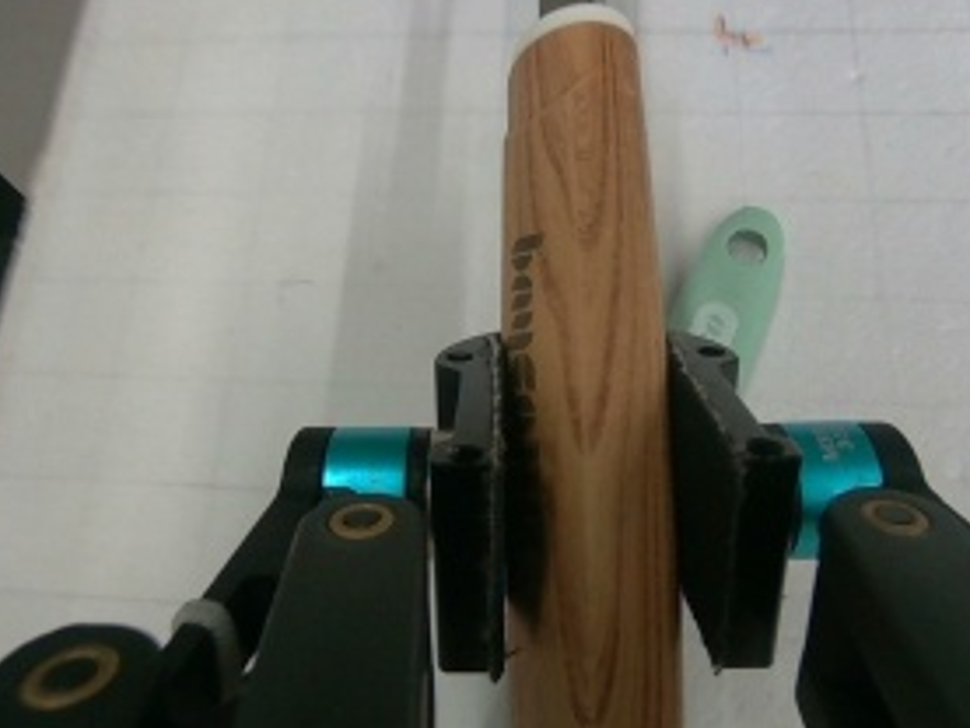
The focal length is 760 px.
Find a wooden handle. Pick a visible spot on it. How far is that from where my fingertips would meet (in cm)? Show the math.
Where the fingertips would meet: at (562, 413), depth: about 11.2 cm
Wooden handle: at (590, 561), depth: about 7.9 cm
Forward = object depth - fingertip depth = 7.9 - 11.2 = -3.3 cm
Right of the fingertips: about 0.0 cm
Down from the fingertips: about 1.4 cm
Straight-line distance = sqrt(forward^2 + right^2 + down^2) = sqrt((-3.3)^2 + 0.0^2 + 1.4^2) = 3.6 cm
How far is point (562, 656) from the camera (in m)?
0.079
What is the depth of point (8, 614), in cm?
13.2
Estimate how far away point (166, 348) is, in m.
0.145
